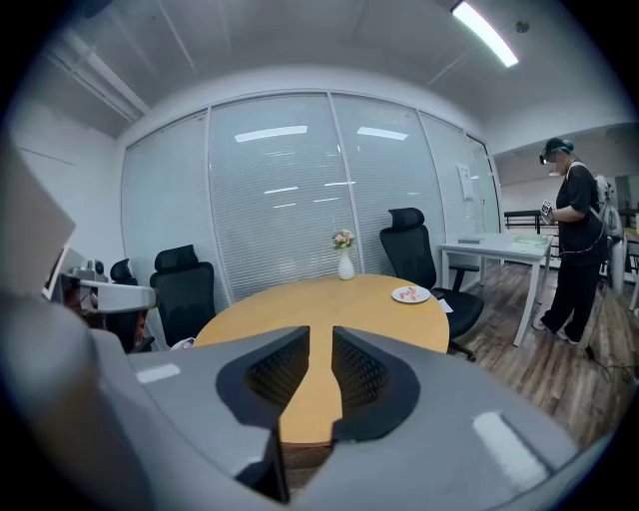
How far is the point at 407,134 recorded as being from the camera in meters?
1.224

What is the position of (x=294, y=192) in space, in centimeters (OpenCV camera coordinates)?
(-20.5, -46.8, 109.4)

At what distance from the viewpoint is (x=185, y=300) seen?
2.810 ft

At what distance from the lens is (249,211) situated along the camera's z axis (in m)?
1.050

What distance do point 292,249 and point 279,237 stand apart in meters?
0.133

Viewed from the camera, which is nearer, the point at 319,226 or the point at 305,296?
the point at 305,296

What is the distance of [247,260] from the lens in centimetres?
108.0

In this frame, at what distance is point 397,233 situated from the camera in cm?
108.9

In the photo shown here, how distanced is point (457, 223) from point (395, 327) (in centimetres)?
185.2

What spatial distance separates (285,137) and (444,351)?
1.527 meters

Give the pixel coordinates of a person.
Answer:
(573, 250)

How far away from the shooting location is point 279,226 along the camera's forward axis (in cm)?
109.8

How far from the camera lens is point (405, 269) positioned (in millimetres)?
1038

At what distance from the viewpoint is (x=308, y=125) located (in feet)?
3.457

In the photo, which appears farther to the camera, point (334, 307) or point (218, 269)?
point (218, 269)

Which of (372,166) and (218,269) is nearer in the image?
(218,269)

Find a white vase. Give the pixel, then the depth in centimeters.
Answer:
(343, 264), 94.0 centimeters

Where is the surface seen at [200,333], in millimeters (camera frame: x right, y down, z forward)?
(-497, 332, 480)

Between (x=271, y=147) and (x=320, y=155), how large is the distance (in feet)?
1.337
